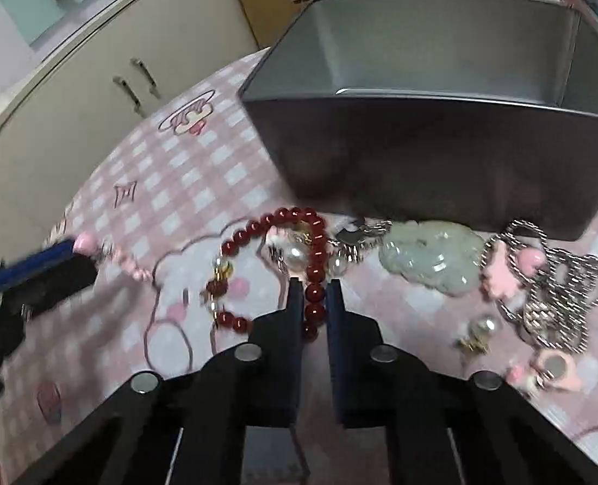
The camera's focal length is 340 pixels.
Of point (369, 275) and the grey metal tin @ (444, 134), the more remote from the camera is point (369, 275).
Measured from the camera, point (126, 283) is 172 mm away.
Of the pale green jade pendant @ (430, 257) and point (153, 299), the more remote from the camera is point (153, 299).
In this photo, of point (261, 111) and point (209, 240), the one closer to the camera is point (261, 111).
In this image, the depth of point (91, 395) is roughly 141 mm.
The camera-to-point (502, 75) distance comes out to 145 mm.
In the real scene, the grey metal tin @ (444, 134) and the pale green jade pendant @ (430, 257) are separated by 52 mm, point to point.
